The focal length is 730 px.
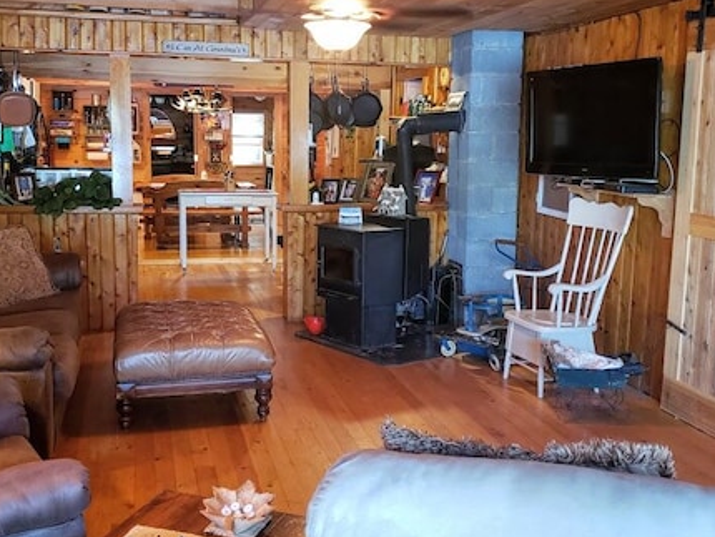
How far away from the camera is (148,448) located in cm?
355

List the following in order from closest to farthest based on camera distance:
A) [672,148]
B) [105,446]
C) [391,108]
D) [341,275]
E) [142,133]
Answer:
[105,446] < [672,148] < [341,275] < [391,108] < [142,133]

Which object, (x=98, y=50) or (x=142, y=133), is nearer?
(x=98, y=50)

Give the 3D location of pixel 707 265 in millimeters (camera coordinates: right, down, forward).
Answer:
(1819, -22, 3896)

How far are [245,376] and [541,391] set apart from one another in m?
1.76

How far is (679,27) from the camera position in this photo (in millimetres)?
4089

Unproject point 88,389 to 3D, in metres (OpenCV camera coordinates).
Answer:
(-1.59, 0.71, 4.32)

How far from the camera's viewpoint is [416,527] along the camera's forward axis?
1033 mm

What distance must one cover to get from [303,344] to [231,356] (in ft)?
5.45

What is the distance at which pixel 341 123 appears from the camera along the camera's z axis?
7156 millimetres

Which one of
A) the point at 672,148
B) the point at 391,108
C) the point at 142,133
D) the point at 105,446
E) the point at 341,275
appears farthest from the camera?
the point at 142,133

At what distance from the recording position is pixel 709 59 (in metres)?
3.80

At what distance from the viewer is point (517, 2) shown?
14.0 ft

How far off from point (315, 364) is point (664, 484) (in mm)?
3911

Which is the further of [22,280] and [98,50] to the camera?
[98,50]

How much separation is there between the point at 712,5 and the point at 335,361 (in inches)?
120

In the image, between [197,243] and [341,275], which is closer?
[341,275]

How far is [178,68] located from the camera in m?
7.79

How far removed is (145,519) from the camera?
6.34 ft

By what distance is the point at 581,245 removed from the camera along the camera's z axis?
4.76 m

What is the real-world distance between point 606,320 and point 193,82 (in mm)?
5450

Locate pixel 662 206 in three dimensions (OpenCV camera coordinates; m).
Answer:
(1.71, -0.35, 4.17)

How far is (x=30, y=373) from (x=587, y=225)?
10.7ft
